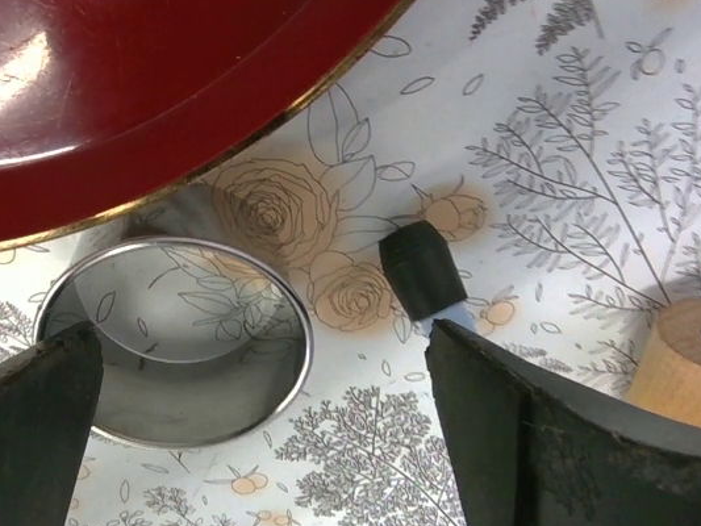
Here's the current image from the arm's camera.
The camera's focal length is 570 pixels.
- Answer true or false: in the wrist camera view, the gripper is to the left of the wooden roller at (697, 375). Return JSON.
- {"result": "true"}
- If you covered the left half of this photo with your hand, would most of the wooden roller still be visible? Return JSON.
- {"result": "yes"}
